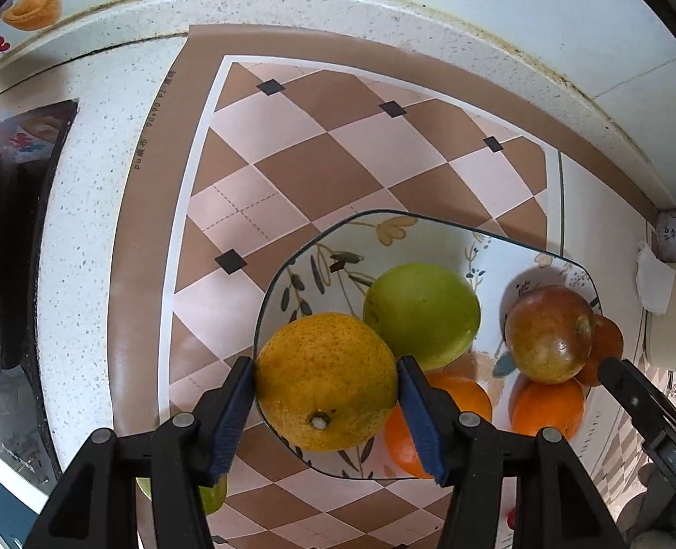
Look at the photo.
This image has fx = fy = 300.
Query: Give me the range from the camera to the green apple at x=421, y=316. (Unit: millimetres) Number only.
Result: 125
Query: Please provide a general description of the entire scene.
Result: A patterned plate holding several round fruits rests on a brown and pale pink diamond-patterned mat, which lies on a speckled white counter. A black gripper with blue pads extends from the bottom of the view, with a yellow-orange fruit between its jaws.
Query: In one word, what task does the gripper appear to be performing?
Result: Grasping
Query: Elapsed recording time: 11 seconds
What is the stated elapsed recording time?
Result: The stated elapsed recording time is 11 seconds.
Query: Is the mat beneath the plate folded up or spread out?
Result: Spread out
